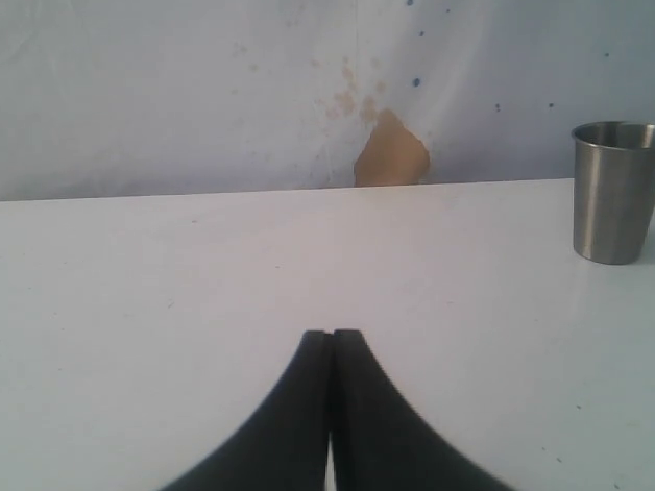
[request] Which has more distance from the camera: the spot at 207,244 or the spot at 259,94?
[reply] The spot at 259,94
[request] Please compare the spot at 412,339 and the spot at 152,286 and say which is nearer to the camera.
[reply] The spot at 412,339
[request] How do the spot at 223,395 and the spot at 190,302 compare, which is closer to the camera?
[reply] The spot at 223,395
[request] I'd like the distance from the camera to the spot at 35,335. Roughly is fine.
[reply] 18 inches
